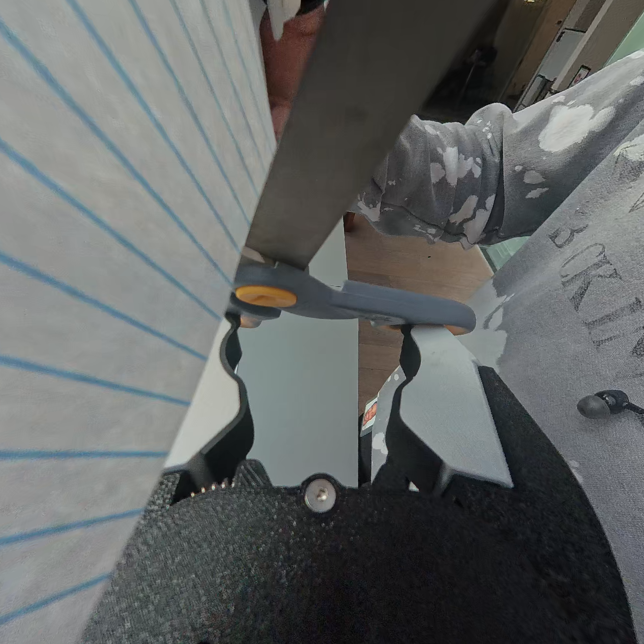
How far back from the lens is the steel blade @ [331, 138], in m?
The camera is 0.052 m from the steel blade @ [331, 138].
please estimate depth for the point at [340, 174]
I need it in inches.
Maybe 2.4 in.
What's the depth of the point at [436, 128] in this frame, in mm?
The camera is 284 mm from the point at [436, 128].
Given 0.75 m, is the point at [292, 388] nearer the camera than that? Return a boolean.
True
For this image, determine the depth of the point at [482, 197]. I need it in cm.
Estimated at 29.9 cm.
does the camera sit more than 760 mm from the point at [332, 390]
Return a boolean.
False
